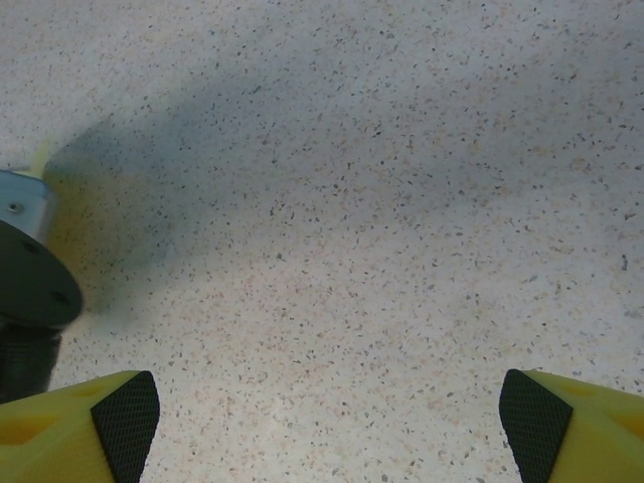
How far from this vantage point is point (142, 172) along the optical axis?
0.318 m

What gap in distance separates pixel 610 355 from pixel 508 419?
0.462 ft

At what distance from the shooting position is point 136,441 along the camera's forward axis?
8.5 centimetres

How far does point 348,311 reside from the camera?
240 mm

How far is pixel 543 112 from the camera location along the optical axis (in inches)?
8.70

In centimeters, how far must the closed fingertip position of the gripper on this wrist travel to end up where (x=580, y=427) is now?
5.0

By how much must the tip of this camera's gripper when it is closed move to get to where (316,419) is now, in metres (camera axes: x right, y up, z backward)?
(-0.006, -0.069, -0.142)

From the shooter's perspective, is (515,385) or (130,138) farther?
(130,138)

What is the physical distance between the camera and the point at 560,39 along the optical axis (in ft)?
0.736

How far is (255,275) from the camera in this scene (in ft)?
0.874

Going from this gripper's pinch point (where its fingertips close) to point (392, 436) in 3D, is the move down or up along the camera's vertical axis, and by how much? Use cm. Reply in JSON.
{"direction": "down", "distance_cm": 7.2}

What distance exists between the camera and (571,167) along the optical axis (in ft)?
0.693

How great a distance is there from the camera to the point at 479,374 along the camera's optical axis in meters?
0.210

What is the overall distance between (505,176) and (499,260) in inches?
1.89

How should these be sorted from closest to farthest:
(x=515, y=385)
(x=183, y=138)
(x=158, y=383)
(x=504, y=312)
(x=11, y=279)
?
(x=515, y=385) < (x=11, y=279) < (x=504, y=312) < (x=158, y=383) < (x=183, y=138)

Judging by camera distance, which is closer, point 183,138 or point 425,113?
point 425,113

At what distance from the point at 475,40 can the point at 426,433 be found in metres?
0.234

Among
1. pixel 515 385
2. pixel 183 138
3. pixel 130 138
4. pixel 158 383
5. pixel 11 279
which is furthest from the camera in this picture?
pixel 130 138

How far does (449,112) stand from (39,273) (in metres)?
0.225

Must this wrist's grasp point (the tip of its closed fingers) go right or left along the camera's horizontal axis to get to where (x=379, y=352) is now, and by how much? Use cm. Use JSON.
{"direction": "right", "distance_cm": 3.1}

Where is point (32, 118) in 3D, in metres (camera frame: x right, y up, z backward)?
(-0.284, 0.124, -0.381)

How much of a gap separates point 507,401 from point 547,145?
0.578 ft

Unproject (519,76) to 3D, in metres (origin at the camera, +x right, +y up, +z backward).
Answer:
(0.115, 0.099, -0.229)

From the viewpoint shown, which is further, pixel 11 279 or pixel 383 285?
pixel 383 285

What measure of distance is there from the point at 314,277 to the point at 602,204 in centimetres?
16.4

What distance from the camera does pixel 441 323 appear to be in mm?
221

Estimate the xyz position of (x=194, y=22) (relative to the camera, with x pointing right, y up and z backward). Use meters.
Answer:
(-0.108, 0.187, -0.327)
